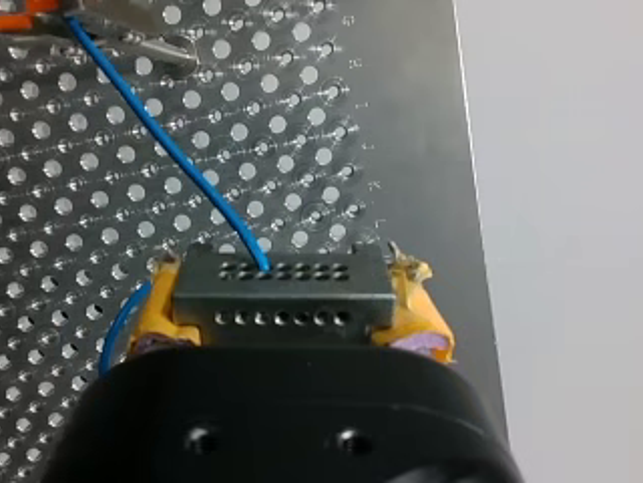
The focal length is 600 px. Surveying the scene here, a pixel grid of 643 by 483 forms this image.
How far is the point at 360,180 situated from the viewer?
31.2cm

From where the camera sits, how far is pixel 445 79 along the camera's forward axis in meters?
0.30

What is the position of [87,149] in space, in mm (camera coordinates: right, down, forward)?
(-122, -48, 308)

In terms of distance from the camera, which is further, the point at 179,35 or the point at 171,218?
the point at 171,218

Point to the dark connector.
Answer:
[280, 302]

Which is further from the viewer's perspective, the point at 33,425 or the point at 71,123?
the point at 33,425

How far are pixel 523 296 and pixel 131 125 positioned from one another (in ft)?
0.75

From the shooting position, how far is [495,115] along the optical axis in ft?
1.03

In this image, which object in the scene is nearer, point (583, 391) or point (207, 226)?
point (207, 226)

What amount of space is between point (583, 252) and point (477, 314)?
0.214 feet

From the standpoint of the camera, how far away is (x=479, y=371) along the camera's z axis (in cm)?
33.6

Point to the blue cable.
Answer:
(159, 129)

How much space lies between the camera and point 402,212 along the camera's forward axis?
0.32 m

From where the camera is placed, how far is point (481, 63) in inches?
12.15

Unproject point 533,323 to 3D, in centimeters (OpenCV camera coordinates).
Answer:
(11.6, 4.5, 34.0)

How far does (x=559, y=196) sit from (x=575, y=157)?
21 mm

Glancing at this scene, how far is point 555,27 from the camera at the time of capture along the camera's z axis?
305mm

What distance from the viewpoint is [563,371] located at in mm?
347
